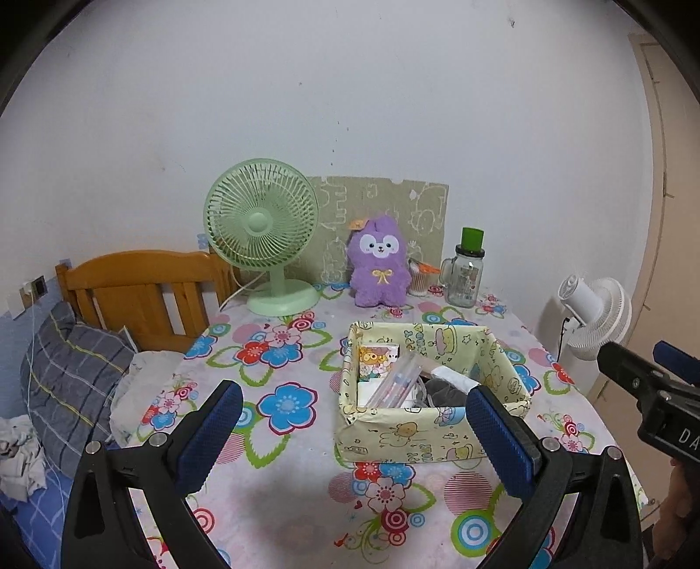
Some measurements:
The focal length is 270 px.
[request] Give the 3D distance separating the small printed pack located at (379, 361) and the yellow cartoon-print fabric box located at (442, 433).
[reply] about 5.1 in
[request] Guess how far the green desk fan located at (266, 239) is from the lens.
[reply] about 17.7 in
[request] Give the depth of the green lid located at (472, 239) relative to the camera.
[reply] about 21.7 in
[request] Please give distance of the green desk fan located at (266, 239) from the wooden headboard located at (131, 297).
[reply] about 25.7 in
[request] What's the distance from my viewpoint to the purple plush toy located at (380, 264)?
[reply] about 23.2 in
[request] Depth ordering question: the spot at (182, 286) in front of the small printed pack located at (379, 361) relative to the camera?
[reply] no
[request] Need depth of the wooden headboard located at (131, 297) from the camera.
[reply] about 27.1 in
